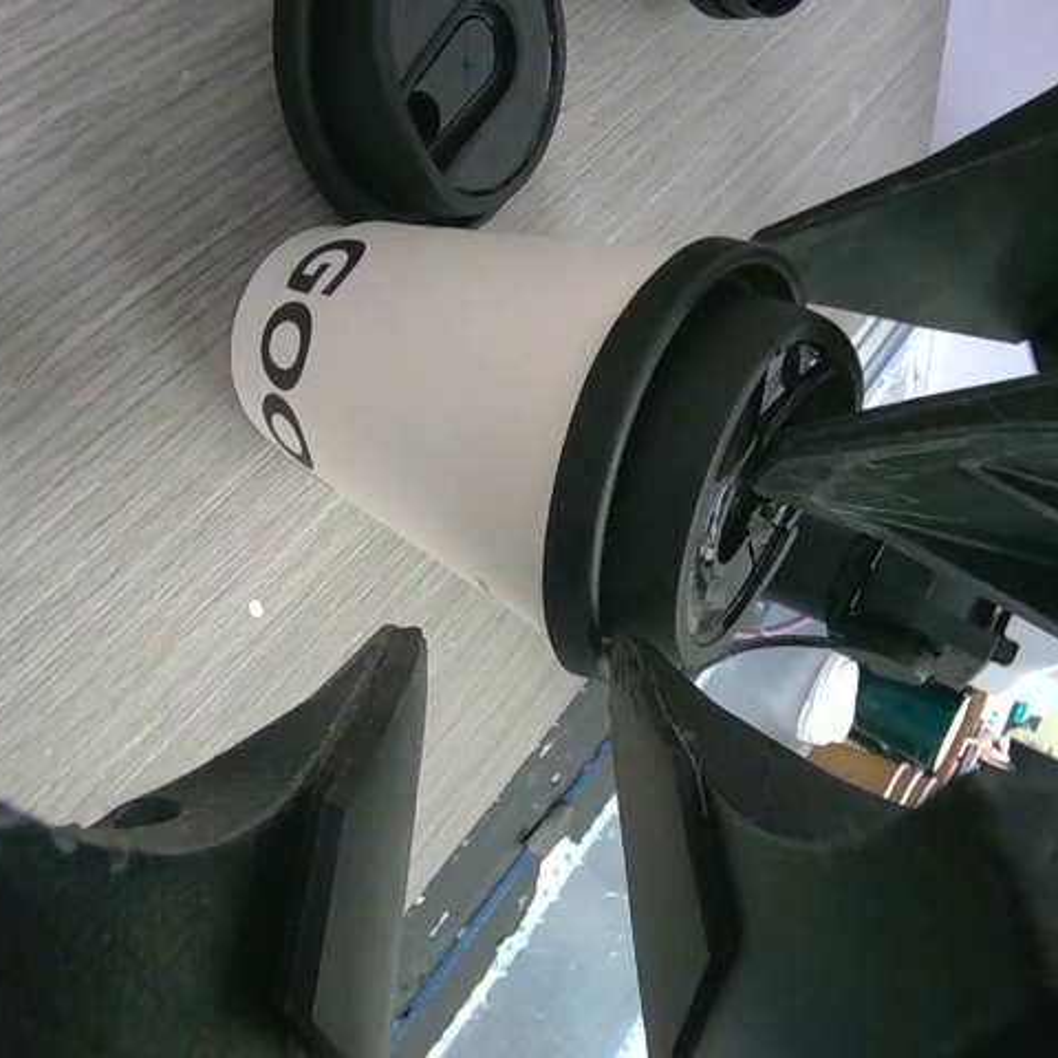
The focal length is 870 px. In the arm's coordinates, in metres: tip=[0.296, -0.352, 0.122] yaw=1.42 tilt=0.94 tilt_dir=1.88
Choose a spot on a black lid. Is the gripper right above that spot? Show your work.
Black lid: pixel (422, 109)
Going straight down, the gripper lands at: (175, 473)
Offset right in the image ≈ 0.068 m
Offset up in the image ≈ 0.076 m
Image right, in the arm's axes = (cos(yaw), sin(yaw)) = (cos(1.42), sin(1.42)) = (0.150, 0.989)
Image up, in the arm's axes = (-sin(yaw), cos(yaw)) = (-0.989, 0.150)
Move = offset right * image right + offset up * image up = 0.068 * (0.150, 0.989) + 0.076 * (-0.989, 0.150) = (-0.065, 0.079) m
Goal = tip + move = (0.296, -0.352) + (-0.065, 0.079) = (0.231, -0.273) m
Length of the move = sqrt((-0.065)^2 + 0.079^2) = 0.102 m
Lined up (within 0.02 m)? 0.102 >= 0.02, so no
